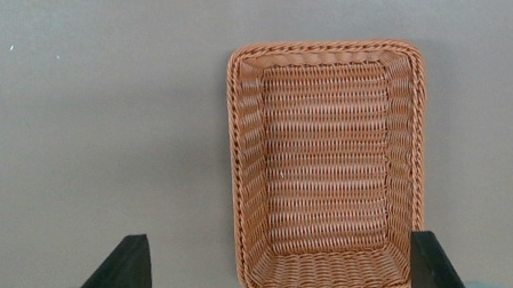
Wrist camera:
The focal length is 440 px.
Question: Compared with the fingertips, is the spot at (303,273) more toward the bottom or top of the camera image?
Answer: bottom

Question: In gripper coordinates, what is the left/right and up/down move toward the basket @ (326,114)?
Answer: 4 centimeters right; 4 centimeters down

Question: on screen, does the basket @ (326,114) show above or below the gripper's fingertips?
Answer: above

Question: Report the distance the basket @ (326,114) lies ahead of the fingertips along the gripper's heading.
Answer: 43 centimeters

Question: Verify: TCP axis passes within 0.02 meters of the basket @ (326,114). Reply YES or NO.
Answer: NO

